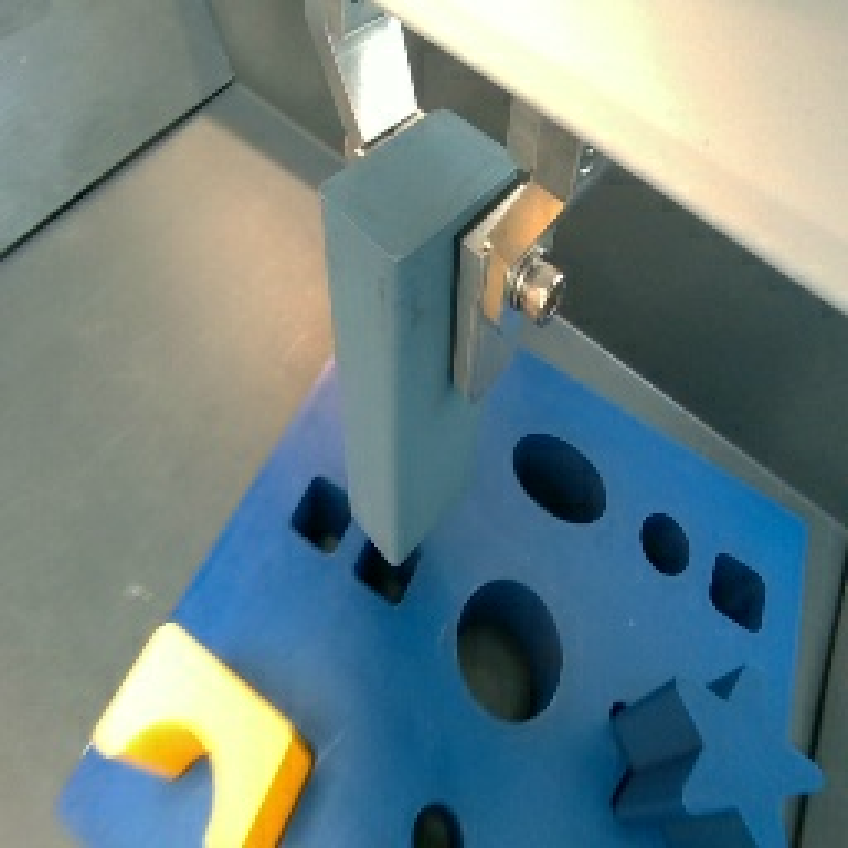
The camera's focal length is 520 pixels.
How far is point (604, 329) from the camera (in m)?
0.334
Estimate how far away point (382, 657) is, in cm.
20.4
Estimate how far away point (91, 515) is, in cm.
27.3
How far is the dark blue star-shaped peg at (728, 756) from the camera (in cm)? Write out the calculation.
Actual span ≈ 5.5 cm
Endpoints: (627, 756), (803, 756)
Span in pixels = 803 − 627 = 176 px
Distance = focal length × actual span ÷ span in pixels = 520 × 5.5 ÷ 176 = 16.2 cm
